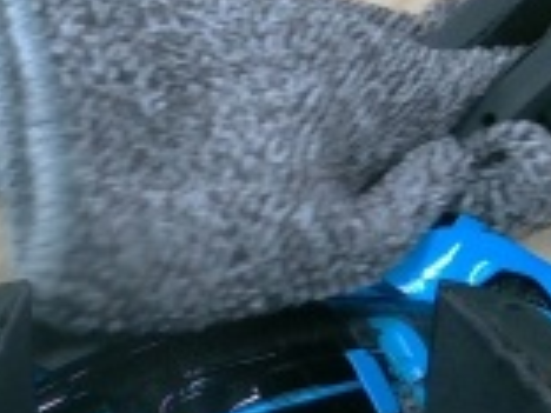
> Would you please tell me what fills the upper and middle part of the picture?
It is a fuzzy, speckled grey piece of fabric, like a cloth.
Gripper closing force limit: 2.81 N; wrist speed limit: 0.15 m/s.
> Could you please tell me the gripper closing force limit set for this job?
2.81 N
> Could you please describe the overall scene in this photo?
A fuzzy grey piece of fabric with a lighter stitched edge fills most of the view. Below it is a glossy black and bright blue object, and dark gripper parts show at the edges of the photo. The image is somewhat blurry.
> The cloth at (206,150): less than 2 inches from camera? (yes/no)
No.
> From the viewpoint of this shot, is the spot at pixel (418,351) under 10 inches away? (yes/no)
Yes.
> Can you tell how much farther the camera is from the spot at pixel (404,298) than from the spot at pixel (372,390)?
Approx. 0.8 inches.
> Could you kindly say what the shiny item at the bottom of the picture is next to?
The grey fabric above it.
> Estimate the distance that separates the spot at pixel (37,82) and the cloth at (206,150).
Approx. 1.0 inches.
